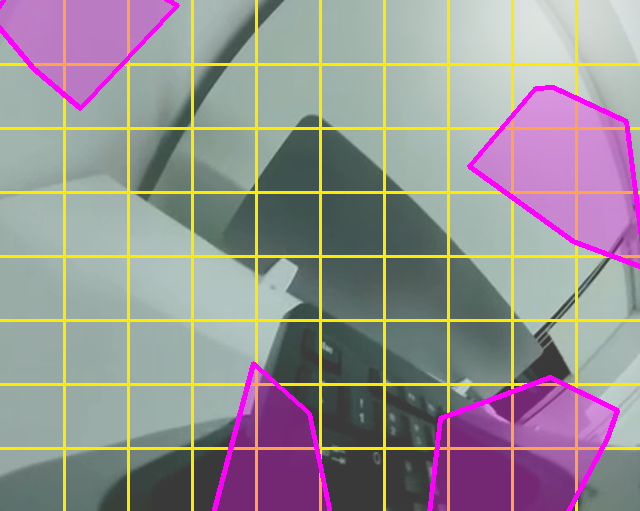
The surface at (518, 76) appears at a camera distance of 47 cm.
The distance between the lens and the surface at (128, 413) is 15 cm.
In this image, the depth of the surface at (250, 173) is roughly 53 cm.
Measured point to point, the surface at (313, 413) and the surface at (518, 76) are 78 cm apart.
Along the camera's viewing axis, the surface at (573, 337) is 90 cm out.
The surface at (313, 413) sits 9 cm from the camera.
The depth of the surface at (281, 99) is 49 cm.
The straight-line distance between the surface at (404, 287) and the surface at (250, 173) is 38 cm.
